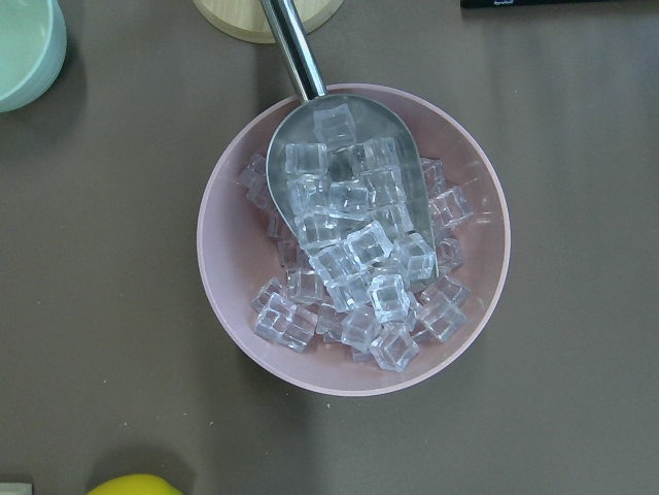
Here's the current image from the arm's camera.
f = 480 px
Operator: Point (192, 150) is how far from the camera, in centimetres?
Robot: About 40.8 cm
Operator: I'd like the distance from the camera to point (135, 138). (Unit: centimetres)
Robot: About 41.1 cm
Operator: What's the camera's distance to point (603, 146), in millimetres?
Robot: About 392 mm
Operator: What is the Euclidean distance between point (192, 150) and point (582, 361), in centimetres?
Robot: About 36.7 cm
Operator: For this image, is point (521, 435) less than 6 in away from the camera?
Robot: No
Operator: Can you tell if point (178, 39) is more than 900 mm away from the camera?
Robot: No
